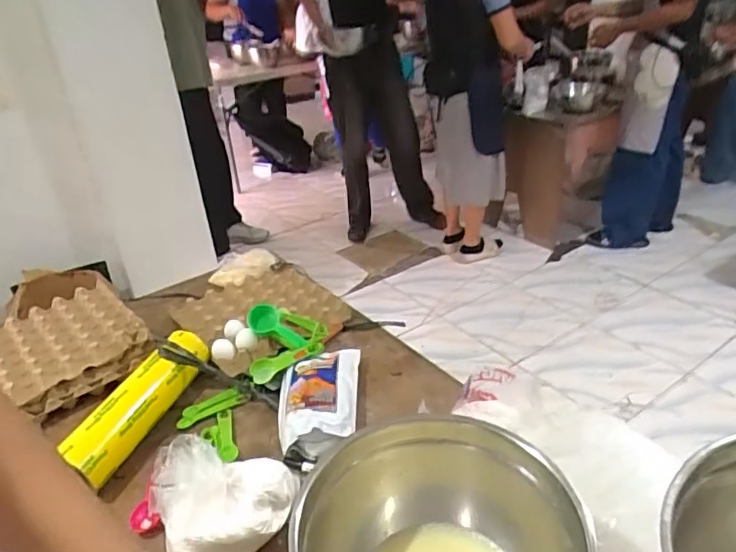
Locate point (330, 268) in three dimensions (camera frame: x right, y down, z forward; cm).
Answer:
(-17.0, -3.3, 255.9)

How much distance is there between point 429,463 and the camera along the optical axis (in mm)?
585

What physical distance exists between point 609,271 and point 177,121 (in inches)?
73.86

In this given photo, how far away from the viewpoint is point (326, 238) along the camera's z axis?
9.246ft

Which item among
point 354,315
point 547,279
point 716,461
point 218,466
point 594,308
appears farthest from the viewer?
point 547,279

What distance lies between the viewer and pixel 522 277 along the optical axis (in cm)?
247.2

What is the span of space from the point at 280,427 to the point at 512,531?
433 millimetres

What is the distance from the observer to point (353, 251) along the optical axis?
277.8cm

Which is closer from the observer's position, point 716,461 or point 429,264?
point 716,461

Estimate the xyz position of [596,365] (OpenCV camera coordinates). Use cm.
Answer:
(78.7, 31.0, 192.6)

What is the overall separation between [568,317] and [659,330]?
318 mm

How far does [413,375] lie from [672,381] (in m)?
1.248

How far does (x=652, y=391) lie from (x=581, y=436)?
1.271 m

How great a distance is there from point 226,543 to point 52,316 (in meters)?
0.664

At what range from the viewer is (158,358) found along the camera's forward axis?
0.957m

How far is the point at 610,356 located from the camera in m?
1.943

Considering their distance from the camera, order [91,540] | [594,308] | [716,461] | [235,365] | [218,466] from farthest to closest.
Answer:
[594,308]
[235,365]
[218,466]
[716,461]
[91,540]

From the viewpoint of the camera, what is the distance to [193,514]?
2.189 feet

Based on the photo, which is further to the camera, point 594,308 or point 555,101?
point 555,101

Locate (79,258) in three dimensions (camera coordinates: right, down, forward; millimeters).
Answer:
(-1054, -66, 2044)

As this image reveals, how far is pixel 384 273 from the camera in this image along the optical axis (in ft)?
8.331

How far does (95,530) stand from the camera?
11.52 inches

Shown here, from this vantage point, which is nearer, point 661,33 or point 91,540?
point 91,540
